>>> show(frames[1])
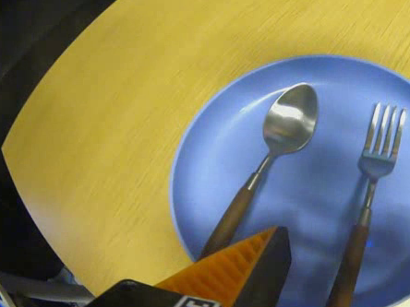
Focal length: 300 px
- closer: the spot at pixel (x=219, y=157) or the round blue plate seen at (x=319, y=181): The round blue plate seen at (x=319, y=181).
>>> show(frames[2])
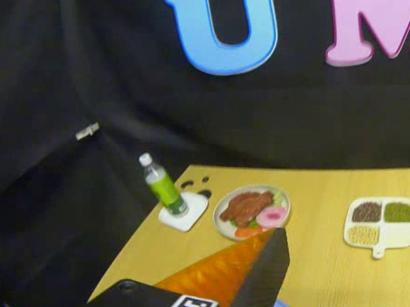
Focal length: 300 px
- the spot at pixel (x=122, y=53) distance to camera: 96 cm.
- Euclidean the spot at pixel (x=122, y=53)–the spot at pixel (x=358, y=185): 87 cm.
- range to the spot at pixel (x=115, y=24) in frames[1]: 40 cm.
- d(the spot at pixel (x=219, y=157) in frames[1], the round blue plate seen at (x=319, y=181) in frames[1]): 8 cm.
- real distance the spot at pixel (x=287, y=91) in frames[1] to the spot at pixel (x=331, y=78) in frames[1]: 4 cm.
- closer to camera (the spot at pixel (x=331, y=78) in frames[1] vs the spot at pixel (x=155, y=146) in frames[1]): The spot at pixel (x=331, y=78) in frames[1].
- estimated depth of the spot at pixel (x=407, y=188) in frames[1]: 16 cm.
